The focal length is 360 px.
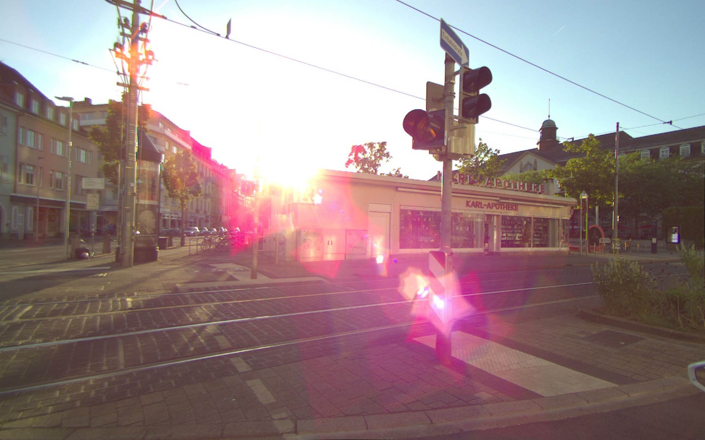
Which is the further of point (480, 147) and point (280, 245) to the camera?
point (480, 147)

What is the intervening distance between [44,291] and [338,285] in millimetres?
6246

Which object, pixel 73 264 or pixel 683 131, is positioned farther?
pixel 683 131

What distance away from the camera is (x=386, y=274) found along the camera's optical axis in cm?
1170

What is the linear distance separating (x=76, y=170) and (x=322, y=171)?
38420 mm

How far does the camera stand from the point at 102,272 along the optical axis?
10048mm

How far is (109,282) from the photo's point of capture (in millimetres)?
8620

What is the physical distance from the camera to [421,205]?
1992 centimetres

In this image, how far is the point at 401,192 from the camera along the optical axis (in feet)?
62.6

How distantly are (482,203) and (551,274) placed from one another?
10.2 m

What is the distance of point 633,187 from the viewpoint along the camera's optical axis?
49737mm

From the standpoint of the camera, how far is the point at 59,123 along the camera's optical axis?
36.7 meters

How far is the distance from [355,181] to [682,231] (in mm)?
48489

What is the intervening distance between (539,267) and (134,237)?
55.2 ft

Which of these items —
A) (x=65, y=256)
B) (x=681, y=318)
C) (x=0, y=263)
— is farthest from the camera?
(x=65, y=256)

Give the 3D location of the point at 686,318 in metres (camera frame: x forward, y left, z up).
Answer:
(5.58, -5.11, -1.42)

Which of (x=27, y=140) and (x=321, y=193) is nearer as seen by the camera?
(x=321, y=193)

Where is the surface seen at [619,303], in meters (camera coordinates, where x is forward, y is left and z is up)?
(6.85, -5.02, -1.47)

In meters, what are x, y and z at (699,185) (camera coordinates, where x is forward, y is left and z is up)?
(54.47, -51.88, 5.36)

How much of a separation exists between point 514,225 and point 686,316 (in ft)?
219

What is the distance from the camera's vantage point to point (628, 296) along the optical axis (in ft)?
19.8

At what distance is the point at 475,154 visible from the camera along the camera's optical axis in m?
35.3

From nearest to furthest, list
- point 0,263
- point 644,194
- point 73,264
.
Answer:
point 73,264 < point 0,263 < point 644,194
